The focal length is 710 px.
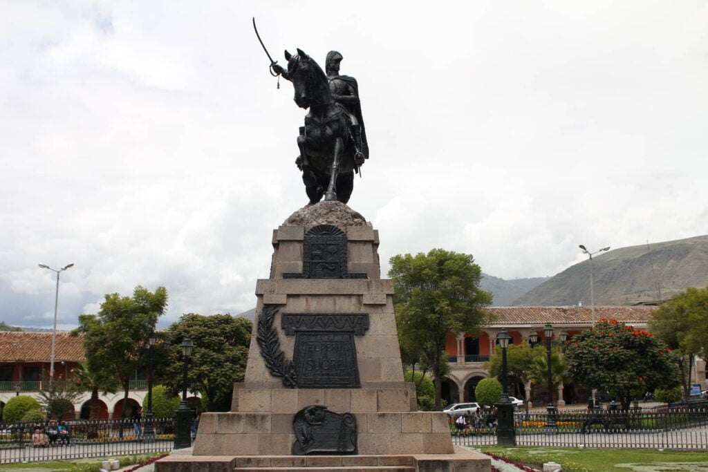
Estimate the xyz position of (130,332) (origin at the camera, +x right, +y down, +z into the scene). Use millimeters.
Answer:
(-11014, 4767, 34969)

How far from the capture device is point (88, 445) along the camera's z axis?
2409 cm

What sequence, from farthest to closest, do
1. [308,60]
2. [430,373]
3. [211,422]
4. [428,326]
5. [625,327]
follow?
[430,373] > [428,326] > [625,327] > [308,60] > [211,422]

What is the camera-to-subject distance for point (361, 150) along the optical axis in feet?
45.0

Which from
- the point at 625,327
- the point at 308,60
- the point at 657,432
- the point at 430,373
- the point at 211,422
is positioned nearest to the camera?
the point at 211,422

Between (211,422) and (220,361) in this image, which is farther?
(220,361)

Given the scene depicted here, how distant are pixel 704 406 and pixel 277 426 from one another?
20.3m

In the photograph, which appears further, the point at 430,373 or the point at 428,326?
the point at 430,373

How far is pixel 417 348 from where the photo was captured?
134ft

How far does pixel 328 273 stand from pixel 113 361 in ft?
87.7

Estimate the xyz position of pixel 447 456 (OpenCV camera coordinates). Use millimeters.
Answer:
(1306, 3074, 9898)

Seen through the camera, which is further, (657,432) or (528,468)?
(657,432)

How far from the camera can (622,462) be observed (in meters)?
15.4

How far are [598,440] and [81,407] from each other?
1407 inches

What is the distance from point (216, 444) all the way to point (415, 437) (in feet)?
9.49

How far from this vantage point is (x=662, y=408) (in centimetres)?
2505

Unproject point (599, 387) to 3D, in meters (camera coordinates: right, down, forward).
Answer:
(10.02, 6.19, 29.03)

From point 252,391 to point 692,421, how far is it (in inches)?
755

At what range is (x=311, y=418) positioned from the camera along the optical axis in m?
10.4

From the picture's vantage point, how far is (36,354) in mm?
47406

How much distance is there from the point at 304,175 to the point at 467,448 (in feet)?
19.0

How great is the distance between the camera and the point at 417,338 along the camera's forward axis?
39.4 meters

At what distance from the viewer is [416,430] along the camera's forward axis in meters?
10.4
